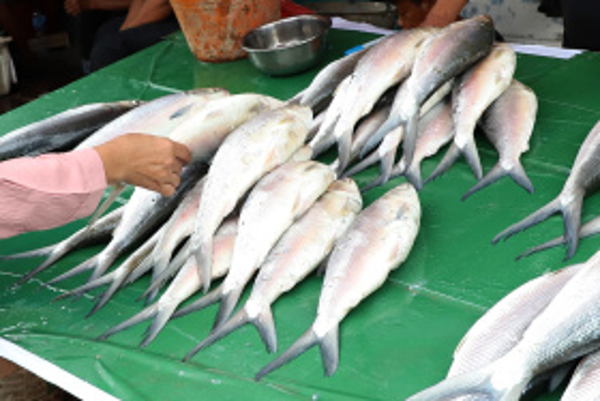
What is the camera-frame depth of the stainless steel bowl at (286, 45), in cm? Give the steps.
Opposite edges: (241, 43), (331, 29)
Physical size parallel to the image plane: about 30.4 cm
Size in the image = sqrt((331 - 241)^2 + (43 - 29)^2) = 91 px
Focal length: about 1110 px
Distance = focal length * physical size / size in the image = 1110 * 30.4 / 91 = 370.8 cm
